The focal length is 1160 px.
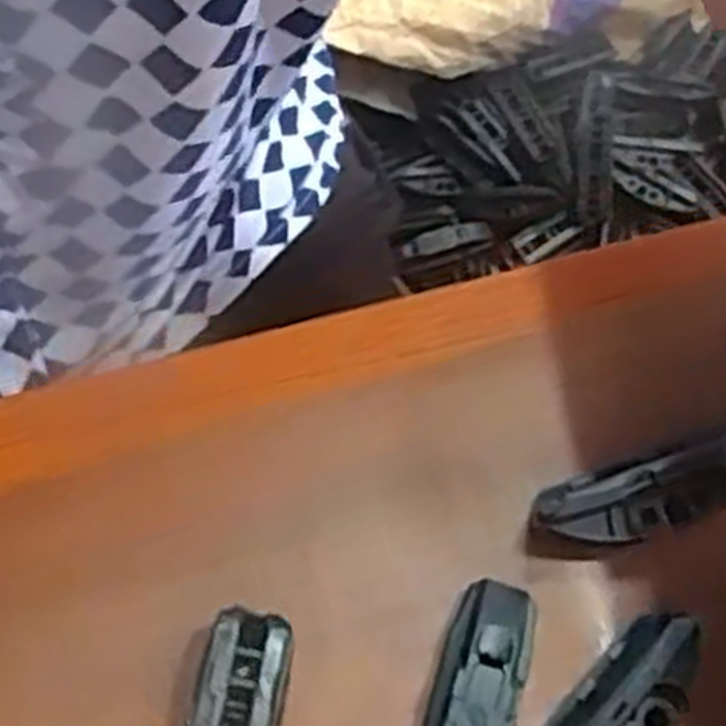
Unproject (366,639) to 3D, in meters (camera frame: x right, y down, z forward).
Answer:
(0.001, 0.074, 0.318)

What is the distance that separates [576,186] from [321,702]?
1.658 feet

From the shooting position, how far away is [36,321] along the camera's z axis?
0.397m

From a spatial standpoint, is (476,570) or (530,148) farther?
(530,148)

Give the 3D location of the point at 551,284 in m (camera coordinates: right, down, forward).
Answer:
(0.059, -0.025, 0.362)

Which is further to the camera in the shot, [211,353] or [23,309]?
[23,309]

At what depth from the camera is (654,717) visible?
0.301 metres

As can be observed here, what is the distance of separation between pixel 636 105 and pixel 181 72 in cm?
53.5

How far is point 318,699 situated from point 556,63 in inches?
22.44

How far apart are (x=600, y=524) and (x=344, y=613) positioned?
0.074 m

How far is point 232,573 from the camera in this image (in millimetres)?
323

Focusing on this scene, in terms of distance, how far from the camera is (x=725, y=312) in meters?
0.356

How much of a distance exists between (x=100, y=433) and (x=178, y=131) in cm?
9.1

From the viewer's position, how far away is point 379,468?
1.099 feet

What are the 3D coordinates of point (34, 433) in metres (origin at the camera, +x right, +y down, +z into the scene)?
(-0.096, 0.020, 0.340)

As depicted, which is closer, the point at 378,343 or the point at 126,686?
the point at 126,686

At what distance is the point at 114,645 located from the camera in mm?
317

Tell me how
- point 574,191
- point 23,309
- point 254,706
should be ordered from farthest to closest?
1. point 574,191
2. point 23,309
3. point 254,706

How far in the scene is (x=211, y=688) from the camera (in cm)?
29.7

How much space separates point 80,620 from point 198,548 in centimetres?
3.7

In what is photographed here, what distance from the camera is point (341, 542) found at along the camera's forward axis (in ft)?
1.071

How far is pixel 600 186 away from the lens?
0.750 m

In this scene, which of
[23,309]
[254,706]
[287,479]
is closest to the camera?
[254,706]
